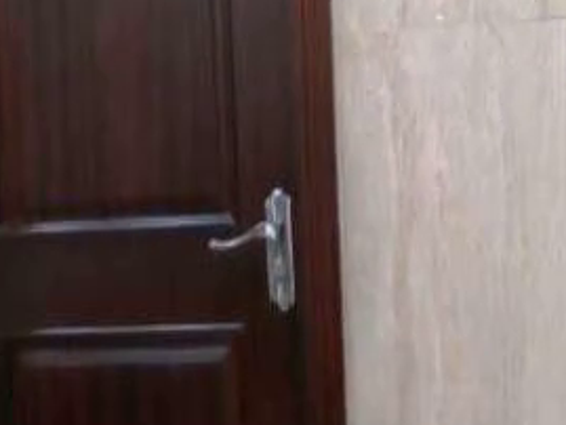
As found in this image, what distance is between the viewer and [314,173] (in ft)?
3.238

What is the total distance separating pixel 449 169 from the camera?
958 millimetres

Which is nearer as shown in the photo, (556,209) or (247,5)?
(556,209)

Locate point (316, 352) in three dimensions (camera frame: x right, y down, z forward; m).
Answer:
(0.052, 0.154, 1.001)

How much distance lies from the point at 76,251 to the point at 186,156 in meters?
0.229

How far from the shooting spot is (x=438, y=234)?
96.4cm

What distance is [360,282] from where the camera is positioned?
99.4 centimetres

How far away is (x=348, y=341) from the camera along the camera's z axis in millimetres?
1001

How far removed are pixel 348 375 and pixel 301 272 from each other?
5.26 inches

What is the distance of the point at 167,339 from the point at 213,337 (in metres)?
0.081

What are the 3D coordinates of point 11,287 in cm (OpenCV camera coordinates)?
(-45.6, 9.8, 124.6)

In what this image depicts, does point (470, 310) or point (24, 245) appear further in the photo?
point (24, 245)

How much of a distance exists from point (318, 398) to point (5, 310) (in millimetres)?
584

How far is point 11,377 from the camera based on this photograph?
1255mm

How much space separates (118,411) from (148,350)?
99 mm

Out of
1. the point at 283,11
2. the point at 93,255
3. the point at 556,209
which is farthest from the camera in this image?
the point at 93,255

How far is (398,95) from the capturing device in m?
0.971

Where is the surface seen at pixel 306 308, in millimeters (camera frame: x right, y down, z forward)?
(36, 105, 1004)

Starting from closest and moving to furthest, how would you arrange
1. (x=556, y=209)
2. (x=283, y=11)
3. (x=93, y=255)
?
(x=556, y=209) < (x=283, y=11) < (x=93, y=255)

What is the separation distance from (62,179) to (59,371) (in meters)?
0.247

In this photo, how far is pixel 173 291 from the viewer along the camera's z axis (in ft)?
3.857

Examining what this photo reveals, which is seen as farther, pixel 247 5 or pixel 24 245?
pixel 24 245

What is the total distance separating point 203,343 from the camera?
1.167 m
